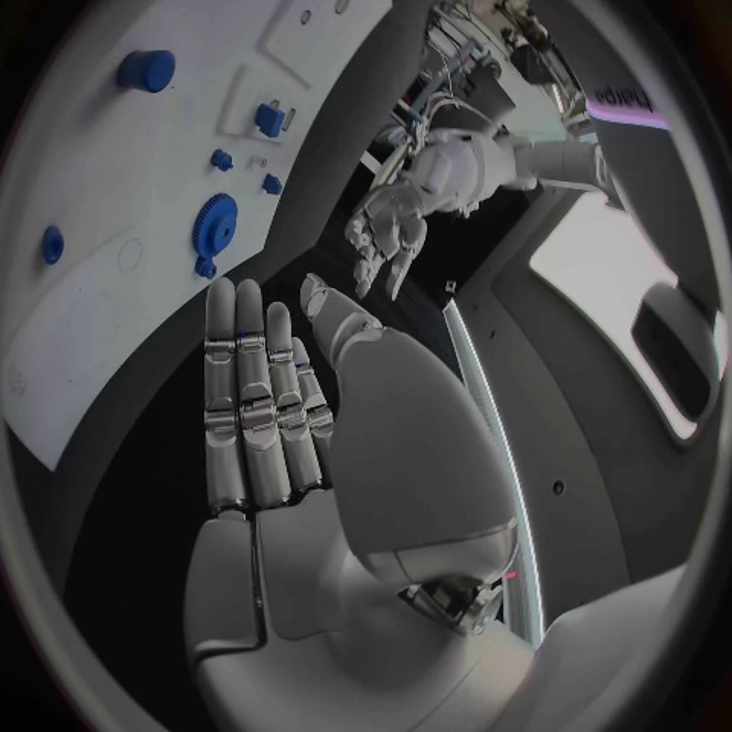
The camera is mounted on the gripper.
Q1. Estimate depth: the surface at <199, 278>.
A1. About 0.20 m

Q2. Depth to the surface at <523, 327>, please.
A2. About 1.55 m

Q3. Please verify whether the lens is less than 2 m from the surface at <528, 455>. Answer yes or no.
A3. Yes

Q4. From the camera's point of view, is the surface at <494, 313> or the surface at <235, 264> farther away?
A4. The surface at <494, 313>

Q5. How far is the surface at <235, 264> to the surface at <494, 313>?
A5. About 2.45 m

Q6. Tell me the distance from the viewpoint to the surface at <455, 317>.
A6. About 2.67 m

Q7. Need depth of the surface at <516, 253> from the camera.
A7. About 2.02 m

